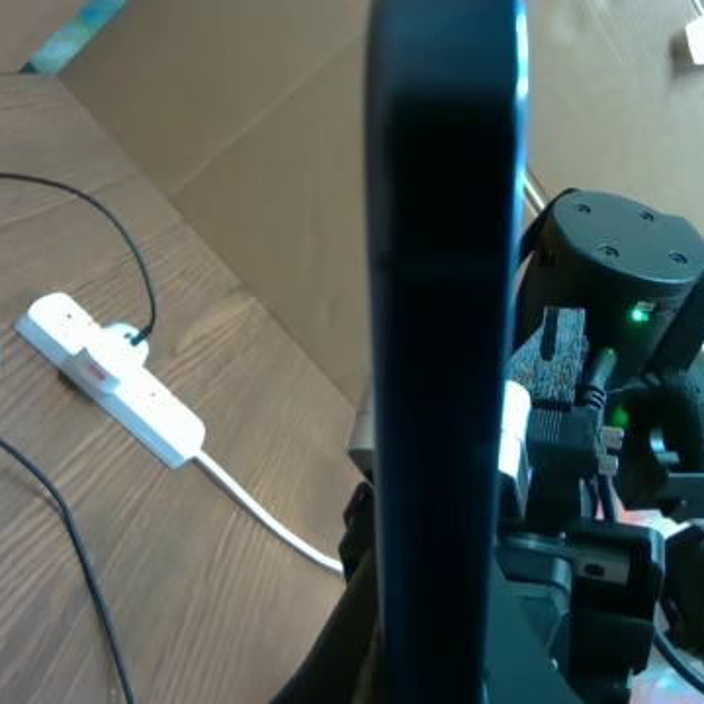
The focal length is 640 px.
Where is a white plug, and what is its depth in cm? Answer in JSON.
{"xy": [92, 352], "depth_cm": 57.7}
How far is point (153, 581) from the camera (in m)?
0.552
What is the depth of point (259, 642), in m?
0.614
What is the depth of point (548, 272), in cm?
22.1
